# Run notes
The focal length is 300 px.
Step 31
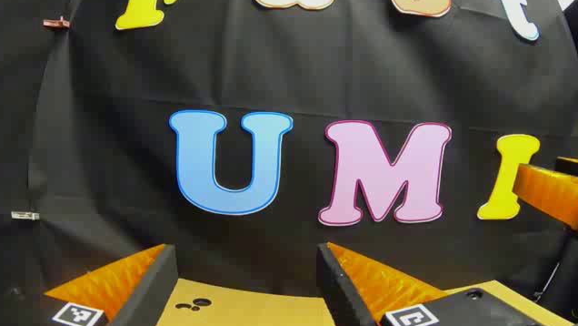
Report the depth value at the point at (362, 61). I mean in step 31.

About 72.5 cm

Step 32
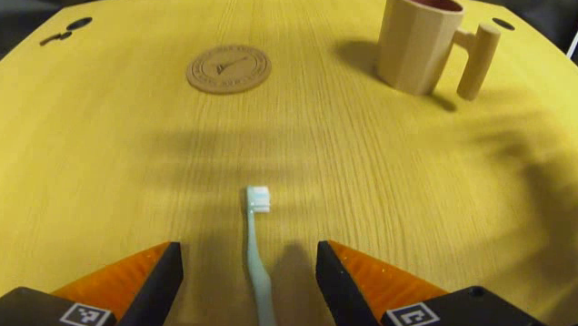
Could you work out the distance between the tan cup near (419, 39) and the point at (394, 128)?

About 9.7 cm

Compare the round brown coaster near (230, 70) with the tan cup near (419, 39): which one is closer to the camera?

The tan cup

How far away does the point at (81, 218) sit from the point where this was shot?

About 17.8 cm

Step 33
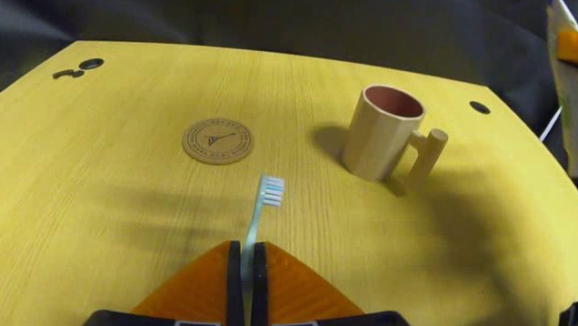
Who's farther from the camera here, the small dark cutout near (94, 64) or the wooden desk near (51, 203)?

The small dark cutout

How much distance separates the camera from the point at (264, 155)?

About 36.6 cm

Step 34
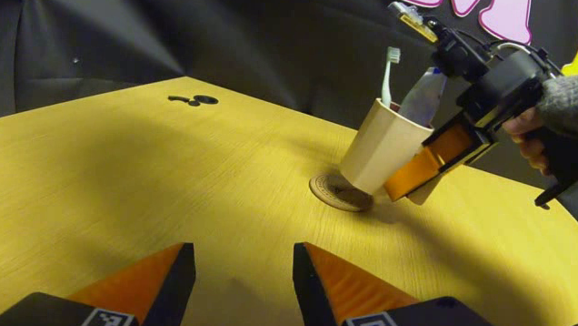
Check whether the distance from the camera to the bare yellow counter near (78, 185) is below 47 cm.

Yes

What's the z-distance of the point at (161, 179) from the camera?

About 29.7 cm

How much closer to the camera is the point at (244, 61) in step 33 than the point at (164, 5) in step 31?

17.9 cm

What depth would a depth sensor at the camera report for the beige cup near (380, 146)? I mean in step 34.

About 30.3 cm

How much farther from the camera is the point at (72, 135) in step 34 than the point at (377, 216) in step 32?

9.4 cm

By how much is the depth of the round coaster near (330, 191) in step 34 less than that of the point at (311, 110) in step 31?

35.6 cm

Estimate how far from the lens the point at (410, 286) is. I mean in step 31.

About 10.9 cm

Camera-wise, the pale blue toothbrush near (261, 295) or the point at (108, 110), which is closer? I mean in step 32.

The pale blue toothbrush near (261, 295)

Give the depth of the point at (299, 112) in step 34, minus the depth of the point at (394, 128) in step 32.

41.9 cm

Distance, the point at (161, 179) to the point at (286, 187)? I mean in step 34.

About 15.3 cm

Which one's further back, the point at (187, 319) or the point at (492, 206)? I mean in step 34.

The point at (492, 206)

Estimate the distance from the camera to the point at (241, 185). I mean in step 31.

About 76.2 cm

